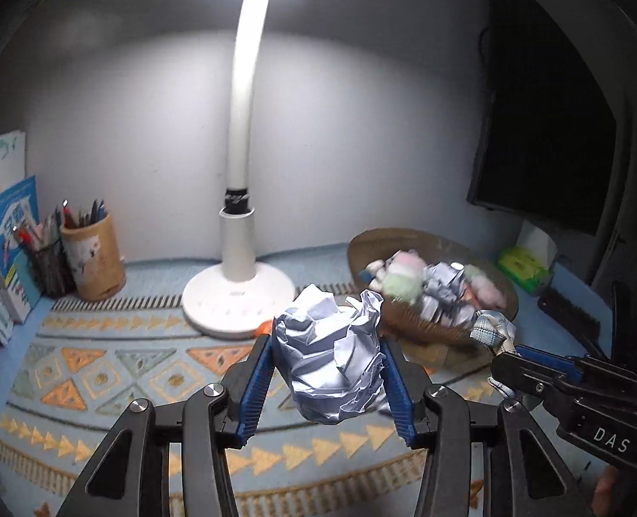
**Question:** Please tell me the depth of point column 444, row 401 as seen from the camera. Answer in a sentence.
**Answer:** I'd estimate 0.067 m.

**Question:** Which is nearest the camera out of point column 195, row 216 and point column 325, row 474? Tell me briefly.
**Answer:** Point column 325, row 474, it seems.

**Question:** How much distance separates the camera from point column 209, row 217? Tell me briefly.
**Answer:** Close to 0.389 m.

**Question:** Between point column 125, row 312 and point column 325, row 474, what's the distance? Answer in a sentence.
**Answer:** The distance is about 0.323 m.

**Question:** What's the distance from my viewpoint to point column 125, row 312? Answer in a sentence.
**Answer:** Point column 125, row 312 sits about 0.291 m away.

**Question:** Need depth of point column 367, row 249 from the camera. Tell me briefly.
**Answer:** 0.415 m.

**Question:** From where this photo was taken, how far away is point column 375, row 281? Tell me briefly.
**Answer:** Close to 0.312 m.

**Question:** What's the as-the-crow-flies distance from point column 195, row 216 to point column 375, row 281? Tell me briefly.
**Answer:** approx 0.289 m

